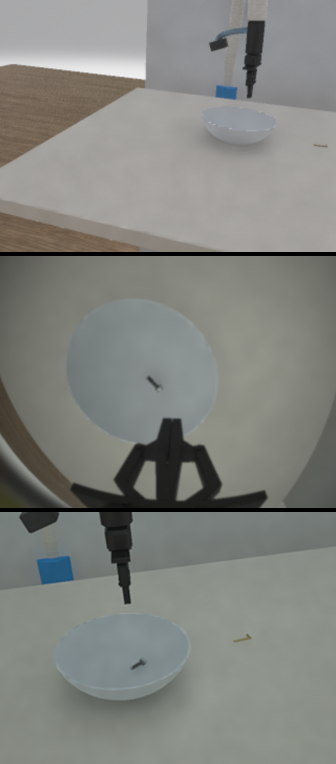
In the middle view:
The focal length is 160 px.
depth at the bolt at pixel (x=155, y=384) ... 9 inches
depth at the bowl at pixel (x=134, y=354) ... 9 inches
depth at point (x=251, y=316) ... 7 inches
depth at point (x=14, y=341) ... 9 inches
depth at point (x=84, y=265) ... 7 inches
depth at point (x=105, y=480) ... 16 inches
